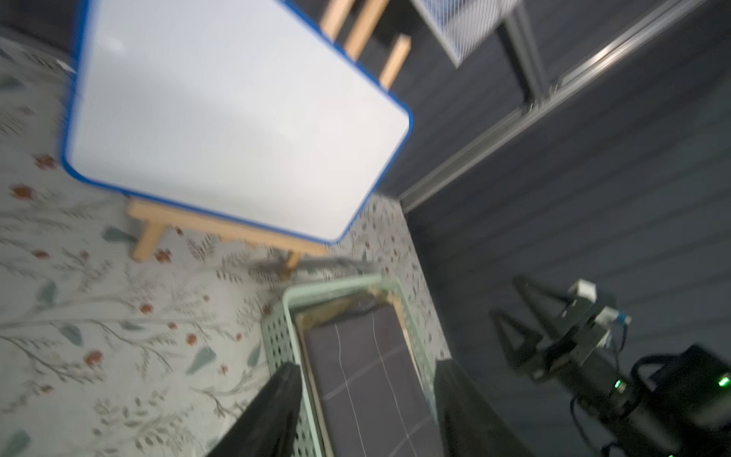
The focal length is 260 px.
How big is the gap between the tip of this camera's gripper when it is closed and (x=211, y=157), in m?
0.255

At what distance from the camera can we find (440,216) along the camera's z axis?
79.2 cm

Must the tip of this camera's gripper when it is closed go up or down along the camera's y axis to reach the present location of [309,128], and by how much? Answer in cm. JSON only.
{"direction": "up", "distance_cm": 15.5}

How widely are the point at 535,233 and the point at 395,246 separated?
33.7 centimetres

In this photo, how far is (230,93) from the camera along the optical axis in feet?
0.774

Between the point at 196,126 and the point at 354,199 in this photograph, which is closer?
the point at 196,126

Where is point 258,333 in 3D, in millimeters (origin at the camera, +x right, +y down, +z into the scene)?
(-146, 135, 349)

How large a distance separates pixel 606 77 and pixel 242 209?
0.784m

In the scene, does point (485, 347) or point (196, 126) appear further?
point (485, 347)

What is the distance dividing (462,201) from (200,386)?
0.703 meters

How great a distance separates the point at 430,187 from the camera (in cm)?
81.9

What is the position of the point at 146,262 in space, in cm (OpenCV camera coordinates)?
(-25.6, 3.8, 29.9)

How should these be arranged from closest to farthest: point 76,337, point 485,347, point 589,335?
point 76,337 < point 589,335 < point 485,347

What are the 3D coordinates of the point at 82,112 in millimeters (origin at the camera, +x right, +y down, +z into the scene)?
(-222, -85, 201)

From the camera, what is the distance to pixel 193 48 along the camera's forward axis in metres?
0.208

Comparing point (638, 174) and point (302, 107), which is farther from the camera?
point (638, 174)

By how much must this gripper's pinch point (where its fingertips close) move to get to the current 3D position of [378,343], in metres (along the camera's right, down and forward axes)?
(0.020, 0.109, 0.283)

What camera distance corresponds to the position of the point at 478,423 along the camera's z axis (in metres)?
0.064

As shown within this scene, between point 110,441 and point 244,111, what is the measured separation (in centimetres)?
30.1

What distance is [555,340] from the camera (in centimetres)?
29.0

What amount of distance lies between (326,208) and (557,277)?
54.3 centimetres

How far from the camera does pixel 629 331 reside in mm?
483

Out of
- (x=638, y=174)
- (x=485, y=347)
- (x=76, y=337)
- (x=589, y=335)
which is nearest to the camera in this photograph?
(x=76, y=337)

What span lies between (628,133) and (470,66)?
35.2 cm

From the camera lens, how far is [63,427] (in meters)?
0.209

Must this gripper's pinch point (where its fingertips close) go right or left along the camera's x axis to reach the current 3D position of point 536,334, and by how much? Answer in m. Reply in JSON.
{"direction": "right", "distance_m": 0.227}

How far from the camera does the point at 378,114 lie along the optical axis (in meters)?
0.314
